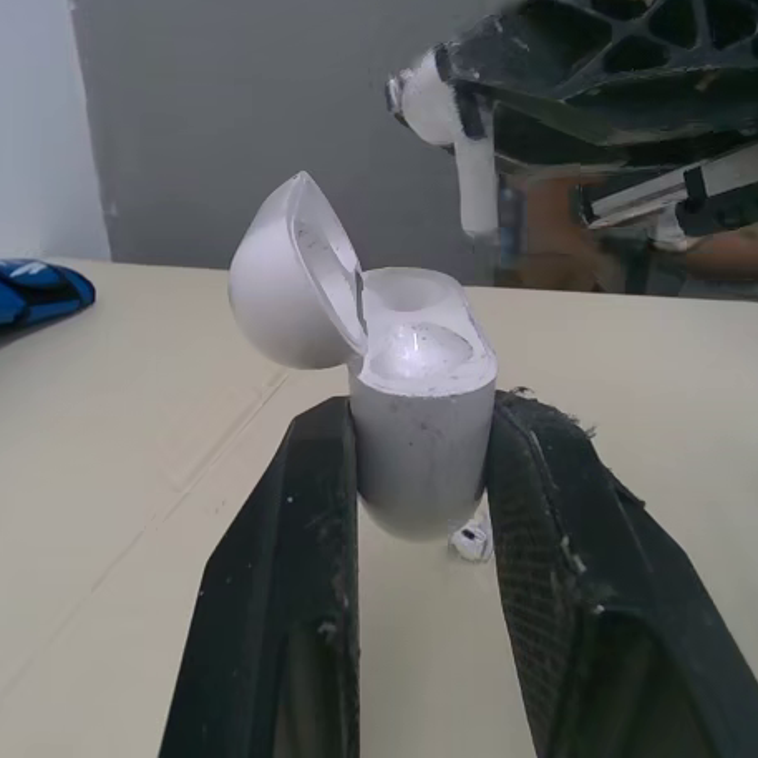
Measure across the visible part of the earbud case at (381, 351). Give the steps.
Real span ≈ 5.1 cm
Edges: (271, 193), (481, 494)
Span in the image = √((481 − 271)² + (494 − 193)²) = 367 px
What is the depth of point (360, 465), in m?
0.090
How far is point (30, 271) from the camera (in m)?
0.523
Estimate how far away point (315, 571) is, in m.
0.062
